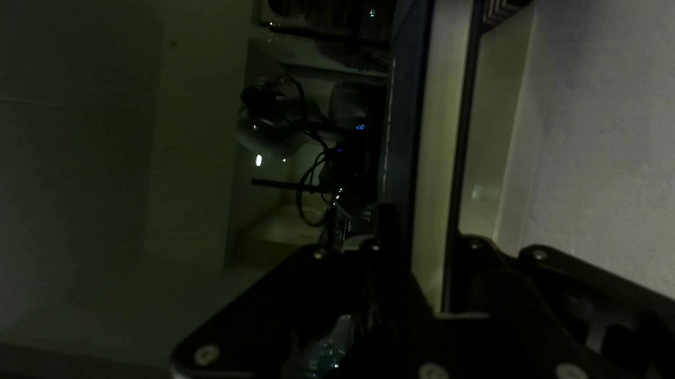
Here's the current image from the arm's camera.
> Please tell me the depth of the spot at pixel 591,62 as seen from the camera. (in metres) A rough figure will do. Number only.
0.2
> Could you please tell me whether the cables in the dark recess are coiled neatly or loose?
Loose and tangled
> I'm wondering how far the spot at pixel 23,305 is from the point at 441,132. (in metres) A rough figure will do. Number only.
3.7
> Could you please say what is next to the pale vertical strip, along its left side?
A dark, flat panel-like surface
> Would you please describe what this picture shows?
A dimly lit, sideways-looking view shows black gripper parts with screws at the bottom, a pale strip with dark edges in the middle, loose cables in a shadowy recess to the left and a plain light grey surface on the right.
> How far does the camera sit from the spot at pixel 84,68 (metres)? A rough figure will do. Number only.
3.2
